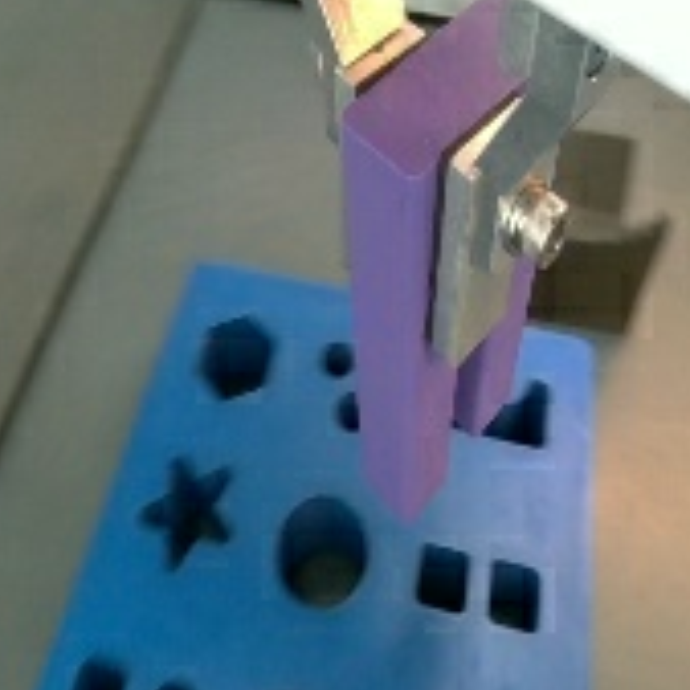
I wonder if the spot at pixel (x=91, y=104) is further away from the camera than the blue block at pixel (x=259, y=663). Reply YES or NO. YES
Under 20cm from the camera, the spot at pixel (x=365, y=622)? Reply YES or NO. NO
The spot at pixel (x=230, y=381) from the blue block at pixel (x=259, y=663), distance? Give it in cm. approximately 14.2cm
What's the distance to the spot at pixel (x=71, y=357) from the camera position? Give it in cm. approximately 41.3cm
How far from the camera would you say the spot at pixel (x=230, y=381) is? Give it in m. approximately 0.378m
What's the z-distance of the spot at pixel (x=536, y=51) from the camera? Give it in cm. approximately 9.8cm
